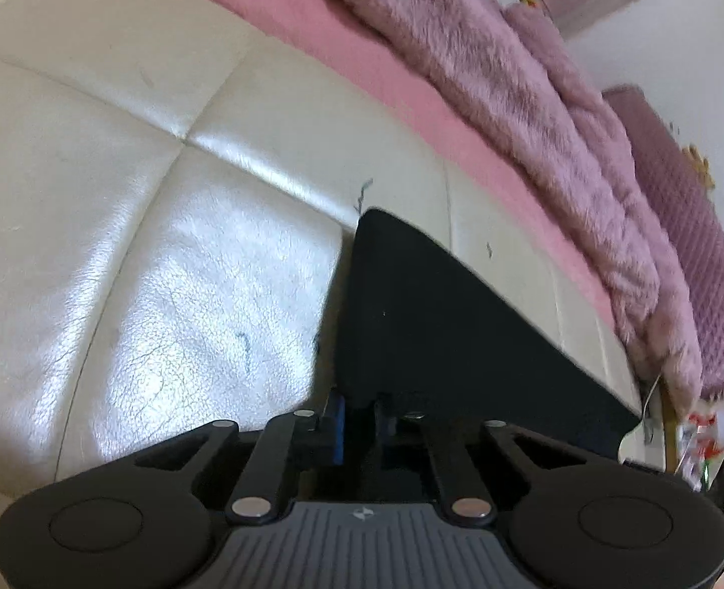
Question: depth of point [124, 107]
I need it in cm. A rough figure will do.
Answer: Close to 14 cm.

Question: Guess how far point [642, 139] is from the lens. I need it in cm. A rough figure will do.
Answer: 154 cm.

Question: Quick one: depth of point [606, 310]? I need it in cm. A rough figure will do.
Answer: Approximately 61 cm.

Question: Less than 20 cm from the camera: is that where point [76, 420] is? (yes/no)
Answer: Yes

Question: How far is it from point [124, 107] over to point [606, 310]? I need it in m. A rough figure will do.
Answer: Just about 0.76 m.

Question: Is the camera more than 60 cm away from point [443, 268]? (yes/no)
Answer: No

